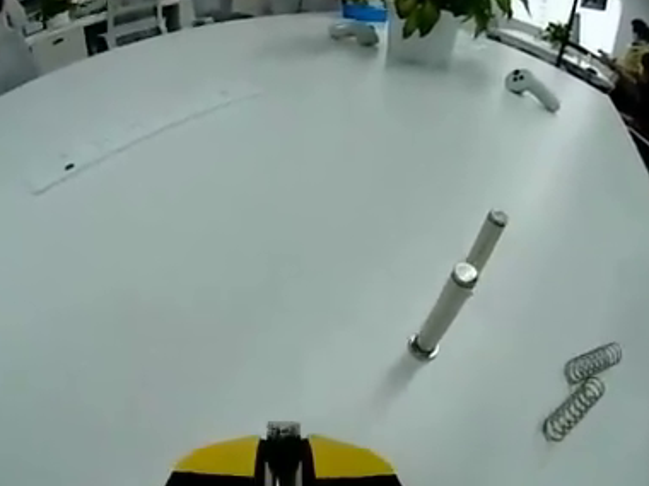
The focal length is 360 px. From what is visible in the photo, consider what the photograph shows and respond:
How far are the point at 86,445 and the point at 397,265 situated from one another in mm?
203

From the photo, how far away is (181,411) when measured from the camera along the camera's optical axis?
0.467 feet

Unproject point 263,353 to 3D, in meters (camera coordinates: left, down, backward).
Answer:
(0.030, 0.055, -0.170)

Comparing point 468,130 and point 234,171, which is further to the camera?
point 468,130

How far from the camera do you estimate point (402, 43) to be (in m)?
0.63

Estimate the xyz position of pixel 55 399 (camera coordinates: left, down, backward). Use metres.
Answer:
(0.135, 0.077, -0.132)

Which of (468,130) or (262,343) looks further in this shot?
(468,130)

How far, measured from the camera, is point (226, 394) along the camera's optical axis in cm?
15.2

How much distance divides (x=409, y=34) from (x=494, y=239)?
1.864 ft

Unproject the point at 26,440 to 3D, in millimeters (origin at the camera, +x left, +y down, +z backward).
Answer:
(145, 95, -111)

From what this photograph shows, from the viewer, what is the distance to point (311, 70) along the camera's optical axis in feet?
1.74

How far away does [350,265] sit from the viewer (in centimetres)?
22.1

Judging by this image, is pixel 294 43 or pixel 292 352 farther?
pixel 294 43

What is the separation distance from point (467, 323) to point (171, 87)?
1.561ft

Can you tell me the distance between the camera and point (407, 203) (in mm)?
276

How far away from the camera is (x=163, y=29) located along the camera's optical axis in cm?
239.5

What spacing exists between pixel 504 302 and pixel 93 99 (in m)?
0.57

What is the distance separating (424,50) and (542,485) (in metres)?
0.72

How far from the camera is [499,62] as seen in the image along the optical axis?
917 mm

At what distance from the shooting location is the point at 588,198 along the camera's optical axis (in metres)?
0.34

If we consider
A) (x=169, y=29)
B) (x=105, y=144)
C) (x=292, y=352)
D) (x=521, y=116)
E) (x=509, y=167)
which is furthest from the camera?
(x=169, y=29)

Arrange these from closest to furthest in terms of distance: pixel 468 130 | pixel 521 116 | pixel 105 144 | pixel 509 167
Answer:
1. pixel 105 144
2. pixel 509 167
3. pixel 468 130
4. pixel 521 116

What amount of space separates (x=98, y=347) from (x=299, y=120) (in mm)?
302
